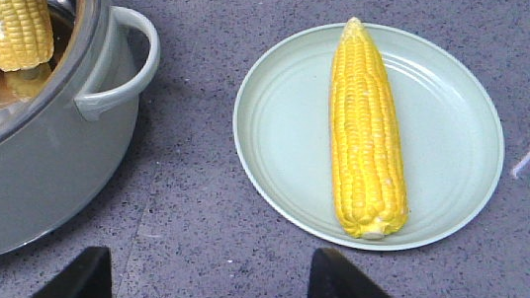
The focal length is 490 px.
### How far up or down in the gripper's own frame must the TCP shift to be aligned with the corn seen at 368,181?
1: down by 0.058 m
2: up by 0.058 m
1

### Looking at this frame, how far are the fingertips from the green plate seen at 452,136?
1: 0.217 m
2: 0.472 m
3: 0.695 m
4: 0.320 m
4

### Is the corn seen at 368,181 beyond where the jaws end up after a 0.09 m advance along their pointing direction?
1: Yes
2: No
1

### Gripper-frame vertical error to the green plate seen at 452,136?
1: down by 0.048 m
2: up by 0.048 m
1

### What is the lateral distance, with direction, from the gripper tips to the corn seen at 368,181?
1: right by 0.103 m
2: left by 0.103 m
1

